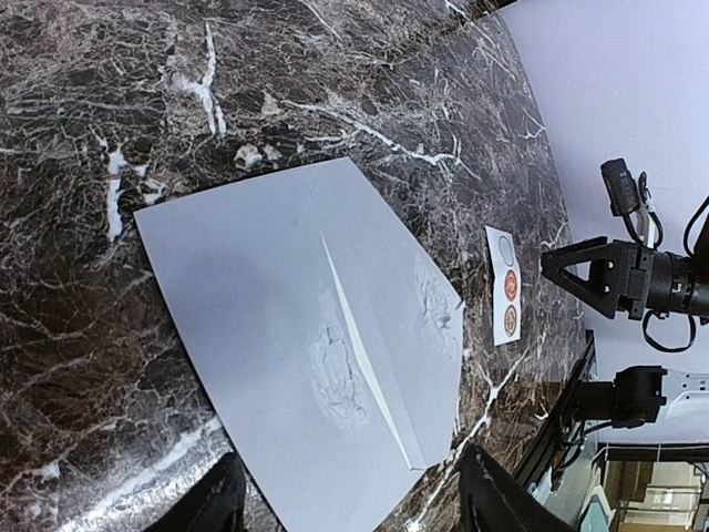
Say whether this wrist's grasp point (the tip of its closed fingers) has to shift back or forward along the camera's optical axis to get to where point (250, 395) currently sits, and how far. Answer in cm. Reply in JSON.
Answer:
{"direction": "forward", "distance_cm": 7.0}

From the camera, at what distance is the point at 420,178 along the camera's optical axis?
28.0 centimetres

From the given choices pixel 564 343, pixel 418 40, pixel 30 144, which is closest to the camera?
pixel 30 144

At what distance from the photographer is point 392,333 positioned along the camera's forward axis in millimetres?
232

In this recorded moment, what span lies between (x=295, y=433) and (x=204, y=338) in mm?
67

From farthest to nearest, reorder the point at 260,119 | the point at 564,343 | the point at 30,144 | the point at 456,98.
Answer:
1. the point at 564,343
2. the point at 456,98
3. the point at 260,119
4. the point at 30,144

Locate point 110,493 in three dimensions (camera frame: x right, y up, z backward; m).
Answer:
(-0.094, -0.091, -0.113)

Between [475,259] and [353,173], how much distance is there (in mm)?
154

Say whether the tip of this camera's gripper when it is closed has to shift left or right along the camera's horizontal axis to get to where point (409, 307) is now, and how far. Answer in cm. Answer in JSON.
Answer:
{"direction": "right", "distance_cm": 4.0}

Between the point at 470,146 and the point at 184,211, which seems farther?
the point at 470,146

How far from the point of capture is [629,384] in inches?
16.82

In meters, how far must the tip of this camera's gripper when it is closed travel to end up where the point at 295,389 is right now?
0.09

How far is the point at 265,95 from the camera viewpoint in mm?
192

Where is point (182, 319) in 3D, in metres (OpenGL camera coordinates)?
(-0.068, -0.022, -0.147)

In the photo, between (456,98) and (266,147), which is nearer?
(266,147)

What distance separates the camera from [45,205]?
4.48 inches

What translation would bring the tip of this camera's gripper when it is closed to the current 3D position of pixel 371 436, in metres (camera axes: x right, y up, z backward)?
(0.013, -0.045, -0.117)

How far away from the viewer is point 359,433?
8.00 inches

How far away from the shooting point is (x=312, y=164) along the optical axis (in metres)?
0.21

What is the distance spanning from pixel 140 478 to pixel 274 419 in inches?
2.71

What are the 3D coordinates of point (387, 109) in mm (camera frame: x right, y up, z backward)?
(31, 117, -265)

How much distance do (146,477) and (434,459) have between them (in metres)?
0.20

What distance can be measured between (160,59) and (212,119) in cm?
4.2

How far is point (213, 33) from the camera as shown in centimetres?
17.2

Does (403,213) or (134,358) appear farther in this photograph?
(403,213)

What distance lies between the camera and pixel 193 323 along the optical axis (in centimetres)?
15.0
